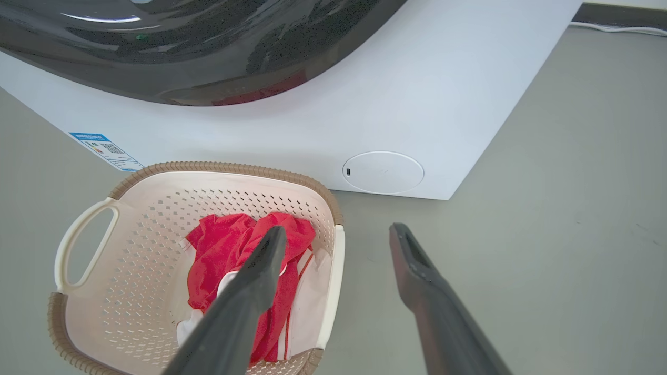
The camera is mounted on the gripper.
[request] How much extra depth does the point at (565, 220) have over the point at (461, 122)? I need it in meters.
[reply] Roughly 0.104 metres.
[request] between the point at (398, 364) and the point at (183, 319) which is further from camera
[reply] The point at (183, 319).
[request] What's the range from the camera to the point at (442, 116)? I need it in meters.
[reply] Roughly 0.241 metres.
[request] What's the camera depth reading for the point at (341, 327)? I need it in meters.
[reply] Roughly 0.338 metres.
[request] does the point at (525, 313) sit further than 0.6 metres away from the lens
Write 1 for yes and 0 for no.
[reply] 0
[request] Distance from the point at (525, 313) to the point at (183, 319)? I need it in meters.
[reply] Roughly 0.462 metres.
